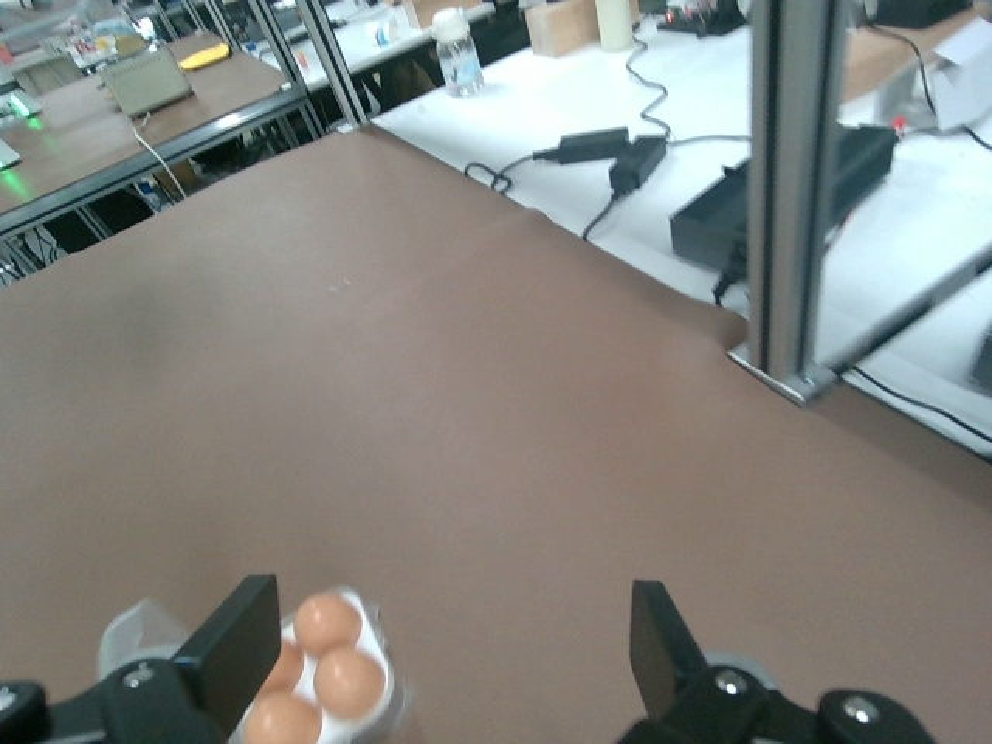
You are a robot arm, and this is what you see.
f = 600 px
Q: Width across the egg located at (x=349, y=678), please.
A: 4.2cm
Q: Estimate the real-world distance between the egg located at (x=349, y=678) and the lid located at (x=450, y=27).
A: 122.9cm
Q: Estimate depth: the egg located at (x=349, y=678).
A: 36.1cm
